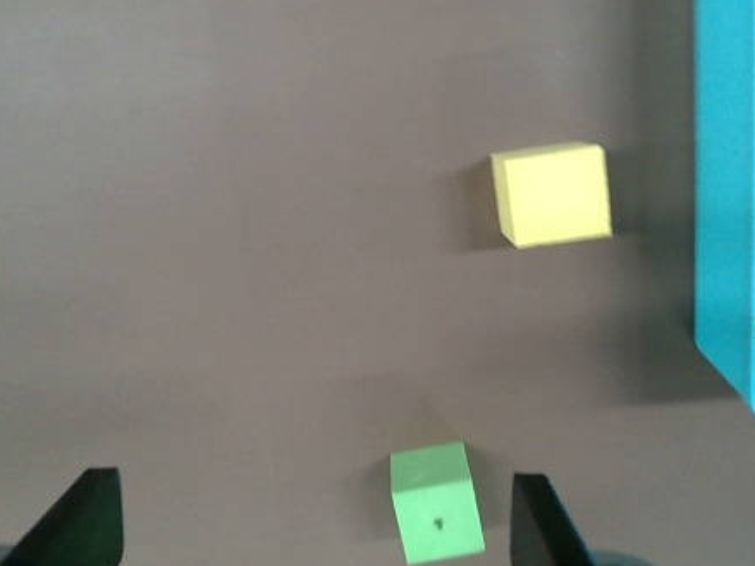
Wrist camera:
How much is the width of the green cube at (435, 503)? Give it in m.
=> around 0.061 metres
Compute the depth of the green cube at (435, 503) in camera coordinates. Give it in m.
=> around 0.489 metres
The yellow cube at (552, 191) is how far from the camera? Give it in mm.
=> around 437 millimetres
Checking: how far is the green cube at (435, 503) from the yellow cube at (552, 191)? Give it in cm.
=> around 24.2 centimetres
